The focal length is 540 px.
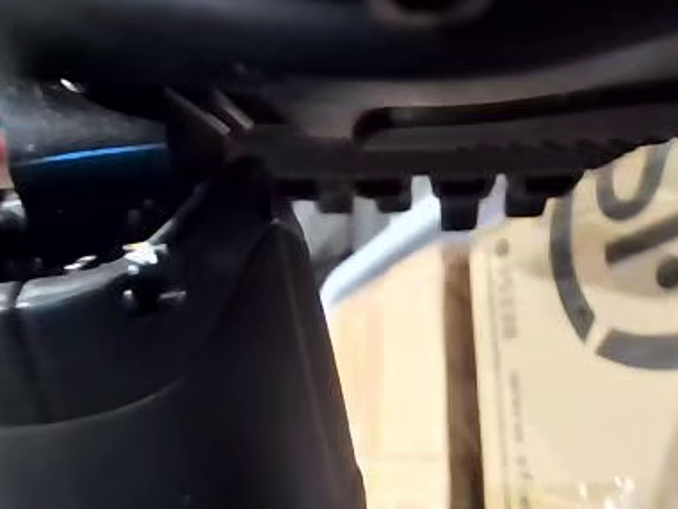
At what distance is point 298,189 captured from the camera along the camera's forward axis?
0.07 meters

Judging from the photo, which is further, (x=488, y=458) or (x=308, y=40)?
(x=488, y=458)

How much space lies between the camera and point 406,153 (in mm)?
68

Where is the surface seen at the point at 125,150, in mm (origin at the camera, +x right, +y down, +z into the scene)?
(-21, -10, 55)

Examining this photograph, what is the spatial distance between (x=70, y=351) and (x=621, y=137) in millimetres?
66

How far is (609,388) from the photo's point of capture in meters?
0.18

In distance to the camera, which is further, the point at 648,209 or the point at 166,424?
the point at 648,209

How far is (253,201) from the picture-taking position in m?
0.06

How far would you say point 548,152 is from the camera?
68 millimetres

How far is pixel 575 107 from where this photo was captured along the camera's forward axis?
60 mm

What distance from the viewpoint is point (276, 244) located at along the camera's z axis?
0.07 m

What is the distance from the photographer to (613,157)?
7.4 centimetres

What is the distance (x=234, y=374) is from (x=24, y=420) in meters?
0.02

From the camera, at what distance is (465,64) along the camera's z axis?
54mm

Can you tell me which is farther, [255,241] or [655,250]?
[655,250]

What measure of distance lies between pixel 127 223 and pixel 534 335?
0.599 feet

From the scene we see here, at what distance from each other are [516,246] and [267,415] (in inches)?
7.22

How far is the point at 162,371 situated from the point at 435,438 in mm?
202

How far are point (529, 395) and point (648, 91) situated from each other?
0.553 ft

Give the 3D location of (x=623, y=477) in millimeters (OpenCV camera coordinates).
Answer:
(91, 72, 168)

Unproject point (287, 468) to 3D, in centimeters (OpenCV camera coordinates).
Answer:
(-0.6, 2.6, 6.6)
